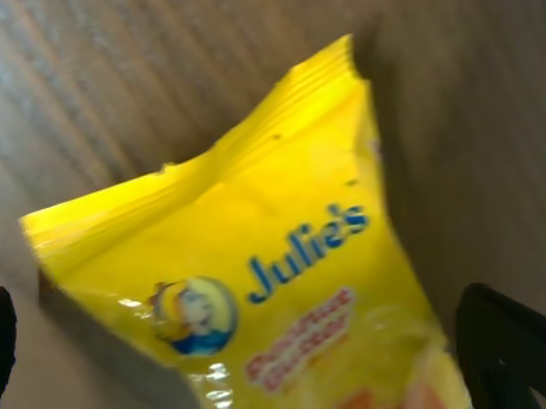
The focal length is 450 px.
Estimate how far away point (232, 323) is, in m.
0.073
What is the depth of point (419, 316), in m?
0.091
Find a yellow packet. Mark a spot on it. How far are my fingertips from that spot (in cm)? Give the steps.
Where the fingertips would meet: at (228, 321), depth ≈ 9.5 cm
Yellow packet: at (228, 257), depth ≈ 7.4 cm
Ahead = object depth - fingertip depth = 7.4 - 9.5 = -2.1 cm
Right of the fingertips ≈ 0.0 cm
Down from the fingertips ≈ -1.8 cm
Straight-line distance = sqrt(ahead^2 + right^2 + down^2) = sqrt((-2.1)^2 + 0.0^2 + (-1.8)^2) = 2.8 cm
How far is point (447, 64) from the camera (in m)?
0.108
